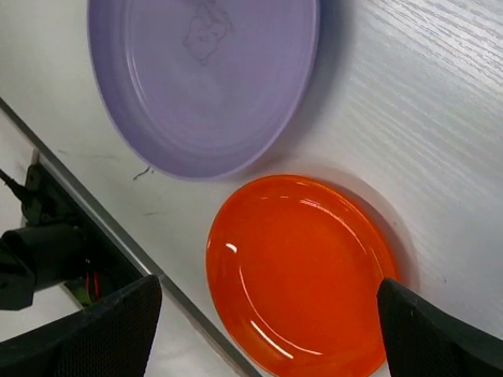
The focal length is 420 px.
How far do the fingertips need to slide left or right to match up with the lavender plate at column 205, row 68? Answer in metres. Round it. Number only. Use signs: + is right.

-0.05

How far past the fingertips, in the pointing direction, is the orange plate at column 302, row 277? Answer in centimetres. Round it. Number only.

8

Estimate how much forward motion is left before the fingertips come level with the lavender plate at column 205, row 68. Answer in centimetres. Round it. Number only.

20

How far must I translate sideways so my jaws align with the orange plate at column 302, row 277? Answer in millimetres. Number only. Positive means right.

17

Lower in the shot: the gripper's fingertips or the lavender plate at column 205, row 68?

the gripper's fingertips

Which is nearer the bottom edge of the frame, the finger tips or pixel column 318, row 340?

pixel column 318, row 340

